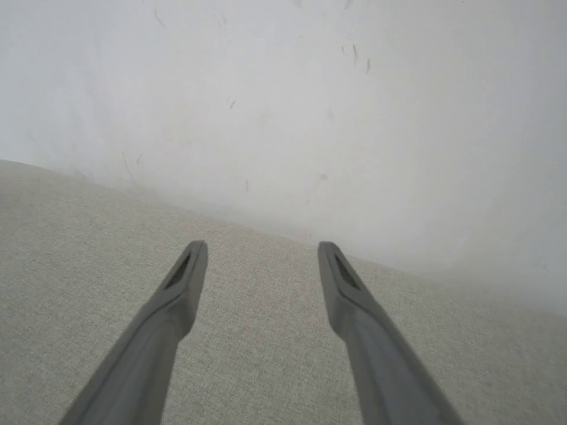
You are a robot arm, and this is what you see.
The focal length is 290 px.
Is the camera closer to the spot at [270, 343] than to the spot at [20, 212]?
yes
Would you say the spot at [321, 202] lies more than 0.7 m from where the camera is?
no
Now determine: the spot at [101, 128] or the spot at [280, 35], which is farther from the camera?
spot at [101, 128]
Let me know the depth of the spot at [467, 78]. Report lengths in meters. Roughly is fine. Just the number.
0.32
Please tell me the depth of the spot at [296, 198] as seen from the camera. Report lengths in meters. Roughly is fine. Just the number.
0.46
